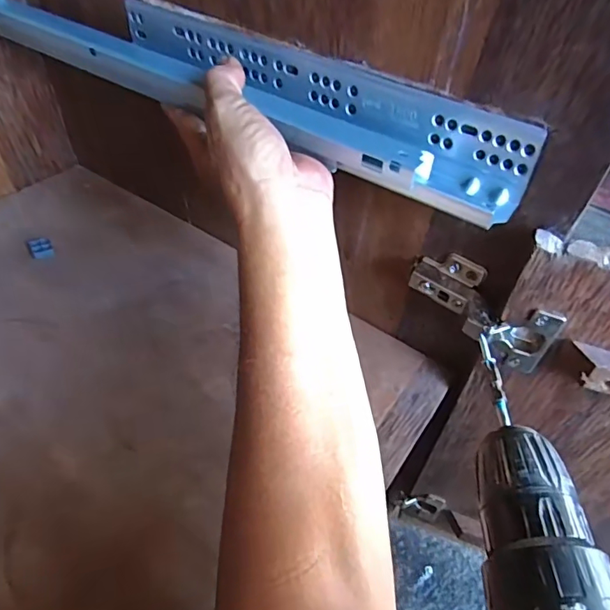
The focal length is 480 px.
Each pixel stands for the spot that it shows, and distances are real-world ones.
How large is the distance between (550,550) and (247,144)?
0.246 m

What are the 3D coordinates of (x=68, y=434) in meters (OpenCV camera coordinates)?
(-0.173, 0.096, 0.360)

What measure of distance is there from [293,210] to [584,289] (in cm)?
19.0

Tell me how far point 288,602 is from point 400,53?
12.06 inches

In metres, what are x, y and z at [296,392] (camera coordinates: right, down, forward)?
(-0.004, 0.045, 0.244)

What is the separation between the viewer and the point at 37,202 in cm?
55.5

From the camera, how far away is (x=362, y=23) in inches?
12.01

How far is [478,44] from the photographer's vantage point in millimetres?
271

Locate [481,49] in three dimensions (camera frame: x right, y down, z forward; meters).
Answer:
(0.099, -0.142, 0.271)

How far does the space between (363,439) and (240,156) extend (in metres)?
0.174

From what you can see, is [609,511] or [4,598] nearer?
[4,598]

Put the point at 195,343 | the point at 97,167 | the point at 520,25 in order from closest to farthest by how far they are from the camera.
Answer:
the point at 520,25 < the point at 195,343 < the point at 97,167

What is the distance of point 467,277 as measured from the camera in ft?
1.176

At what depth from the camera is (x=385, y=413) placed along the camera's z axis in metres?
0.392

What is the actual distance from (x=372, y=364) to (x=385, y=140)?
0.198 metres

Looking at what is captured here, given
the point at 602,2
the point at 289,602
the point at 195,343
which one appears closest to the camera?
the point at 289,602

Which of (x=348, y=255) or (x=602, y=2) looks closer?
(x=602, y=2)

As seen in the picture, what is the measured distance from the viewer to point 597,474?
41.0cm

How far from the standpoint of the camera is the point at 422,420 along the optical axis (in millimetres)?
388

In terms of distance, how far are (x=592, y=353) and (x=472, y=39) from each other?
0.210 metres

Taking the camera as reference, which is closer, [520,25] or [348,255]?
[520,25]

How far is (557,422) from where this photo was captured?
38.2 centimetres

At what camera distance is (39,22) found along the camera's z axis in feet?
1.377
